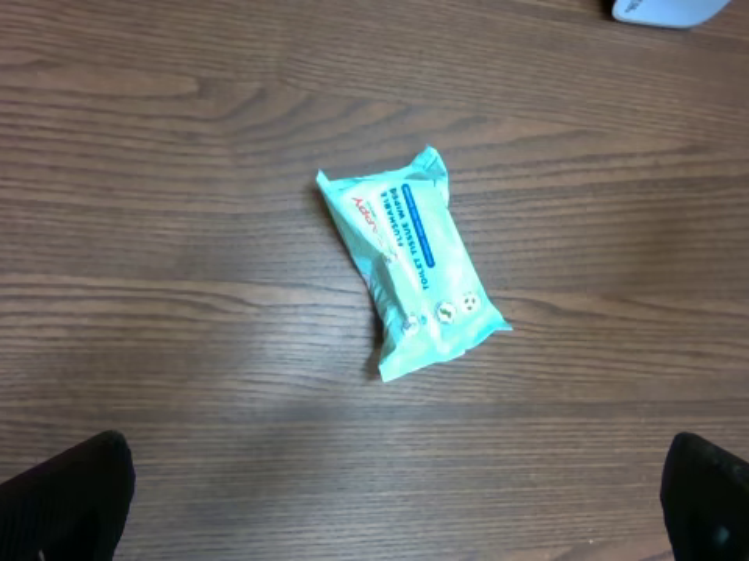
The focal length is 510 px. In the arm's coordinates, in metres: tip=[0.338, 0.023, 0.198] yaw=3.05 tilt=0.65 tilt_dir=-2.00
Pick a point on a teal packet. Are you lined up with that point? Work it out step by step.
Teal packet: pixel (389, 208)
Going straight down, the gripper lands at: (300, 390)
Error right in the picture ≈ 0.043 m
Error up in the picture ≈ 0.102 m
Picture right, in the arm's axes = (cos(yaw), sin(yaw)) = (cos(3.05), sin(3.05)) = (-0.996, 0.091)
Picture up, in the arm's axes = (-sin(yaw), cos(yaw)) = (-0.091, -0.996)
Move = error right × picture right + error up × picture up = 0.043 × (-0.996, 0.091) + 0.102 × (-0.091, -0.996) = (-0.052, -0.098) m
New position = tip + move = (0.338, 0.023) + (-0.052, -0.098) = (0.286, -0.075) m
Distance to move = √((-0.052)² + (-0.098)²) = 0.111 m
Lined up (within 0.02 m)? 0.111 ≥ 0.02, so no
